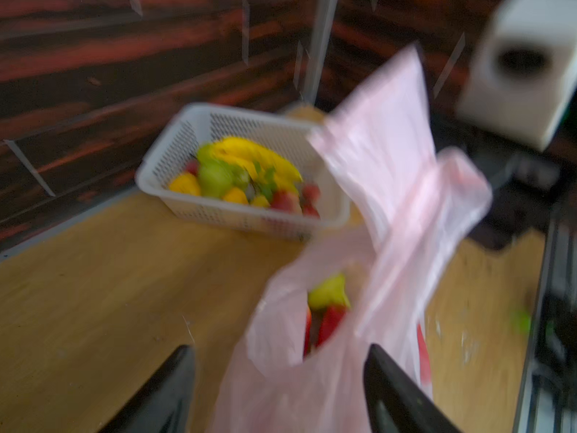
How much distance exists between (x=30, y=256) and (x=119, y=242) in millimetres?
133

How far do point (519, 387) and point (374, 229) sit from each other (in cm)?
45.1

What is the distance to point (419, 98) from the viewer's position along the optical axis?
0.108 m

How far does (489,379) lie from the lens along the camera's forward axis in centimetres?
37.7

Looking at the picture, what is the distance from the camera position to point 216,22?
47.0 centimetres

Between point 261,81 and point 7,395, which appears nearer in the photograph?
point 7,395

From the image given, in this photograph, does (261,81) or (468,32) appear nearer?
(468,32)

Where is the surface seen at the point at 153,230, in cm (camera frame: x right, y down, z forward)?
(-25.3, 2.5, 44.7)

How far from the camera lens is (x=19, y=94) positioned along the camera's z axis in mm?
312

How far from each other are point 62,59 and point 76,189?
0.673ft

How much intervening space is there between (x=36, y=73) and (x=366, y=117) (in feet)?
1.472

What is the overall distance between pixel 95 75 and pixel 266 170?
0.984 feet

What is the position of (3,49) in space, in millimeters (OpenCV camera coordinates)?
(-345, -188, 282)

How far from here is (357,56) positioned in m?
0.693

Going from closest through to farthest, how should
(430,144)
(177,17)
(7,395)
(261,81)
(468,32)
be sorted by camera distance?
(430,144) → (7,395) → (177,17) → (468,32) → (261,81)

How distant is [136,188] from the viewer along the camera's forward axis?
50.7cm

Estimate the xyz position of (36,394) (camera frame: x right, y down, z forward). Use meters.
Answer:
(-0.312, 0.205, 0.284)

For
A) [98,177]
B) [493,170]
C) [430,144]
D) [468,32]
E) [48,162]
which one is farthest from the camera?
[468,32]

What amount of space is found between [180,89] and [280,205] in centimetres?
31.1

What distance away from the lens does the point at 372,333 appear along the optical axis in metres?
0.132

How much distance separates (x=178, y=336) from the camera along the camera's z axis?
0.347 m

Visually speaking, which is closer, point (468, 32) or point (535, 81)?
point (535, 81)

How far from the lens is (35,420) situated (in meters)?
0.270
